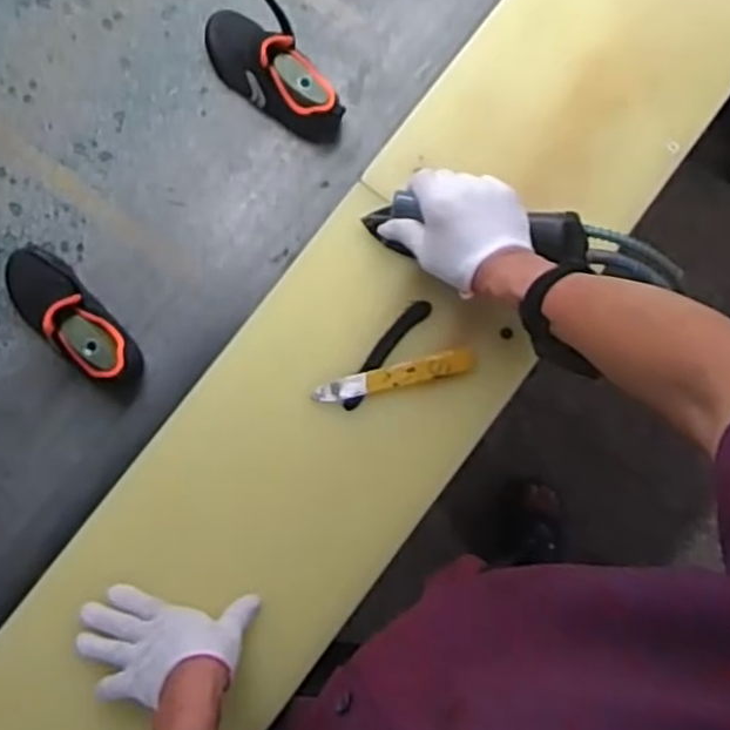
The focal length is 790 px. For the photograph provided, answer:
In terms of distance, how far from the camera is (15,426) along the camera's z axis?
0.87 m

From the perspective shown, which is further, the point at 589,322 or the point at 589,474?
the point at 589,474

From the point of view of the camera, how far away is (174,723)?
0.64 metres

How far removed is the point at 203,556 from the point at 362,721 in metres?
0.41

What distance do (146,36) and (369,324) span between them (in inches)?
17.15

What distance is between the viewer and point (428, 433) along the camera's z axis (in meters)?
0.82

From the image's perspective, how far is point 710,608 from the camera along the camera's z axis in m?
0.34

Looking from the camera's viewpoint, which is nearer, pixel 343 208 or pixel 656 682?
pixel 656 682

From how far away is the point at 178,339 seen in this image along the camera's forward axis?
884mm

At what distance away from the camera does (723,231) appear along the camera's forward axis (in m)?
1.61

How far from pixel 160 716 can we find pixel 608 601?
41.9cm

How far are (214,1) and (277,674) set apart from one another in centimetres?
74.8

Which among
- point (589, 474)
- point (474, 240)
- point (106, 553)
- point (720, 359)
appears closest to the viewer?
point (720, 359)

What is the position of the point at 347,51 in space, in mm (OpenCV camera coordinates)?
(-20, -371, 918)

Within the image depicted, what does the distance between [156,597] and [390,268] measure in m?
0.40

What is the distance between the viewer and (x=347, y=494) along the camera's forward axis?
2.667ft

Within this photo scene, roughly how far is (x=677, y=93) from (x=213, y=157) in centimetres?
52.1

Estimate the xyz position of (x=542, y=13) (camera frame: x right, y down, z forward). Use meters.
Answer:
(0.198, -0.392, 0.862)

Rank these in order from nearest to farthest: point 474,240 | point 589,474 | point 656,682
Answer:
1. point 656,682
2. point 474,240
3. point 589,474

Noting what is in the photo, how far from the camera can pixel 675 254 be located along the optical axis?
5.274ft

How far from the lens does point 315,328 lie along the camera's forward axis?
2.654 ft

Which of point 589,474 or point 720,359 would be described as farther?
point 589,474

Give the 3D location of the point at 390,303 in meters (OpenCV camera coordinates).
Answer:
(0.026, -0.064, 0.822)
